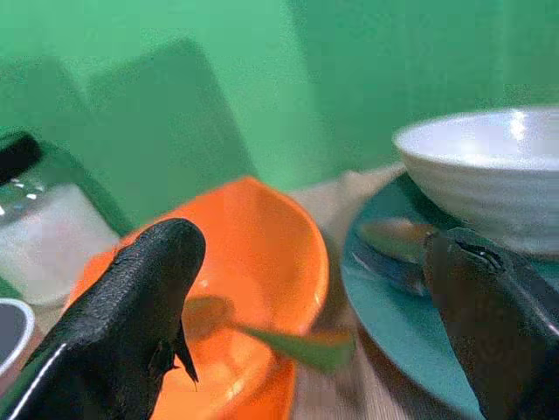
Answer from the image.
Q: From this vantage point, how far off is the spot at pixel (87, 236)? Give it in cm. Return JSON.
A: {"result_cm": 36.5}
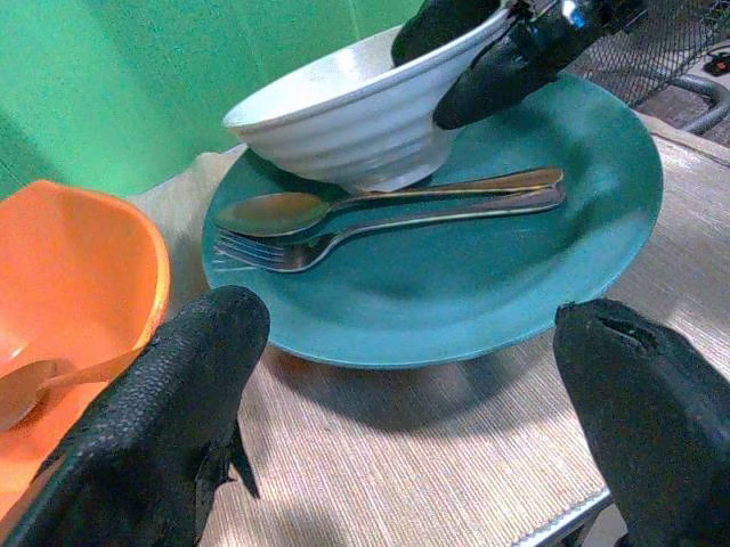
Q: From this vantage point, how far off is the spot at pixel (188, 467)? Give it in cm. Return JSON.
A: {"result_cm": 6.7}
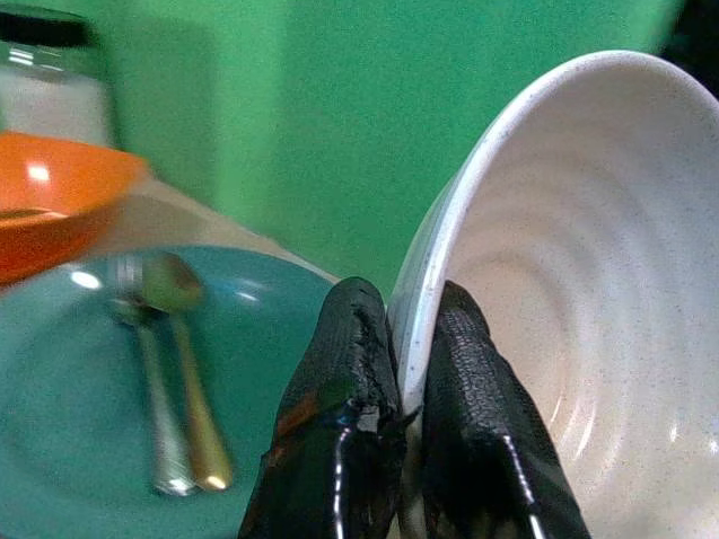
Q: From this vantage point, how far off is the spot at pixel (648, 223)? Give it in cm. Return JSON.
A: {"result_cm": 15.0}
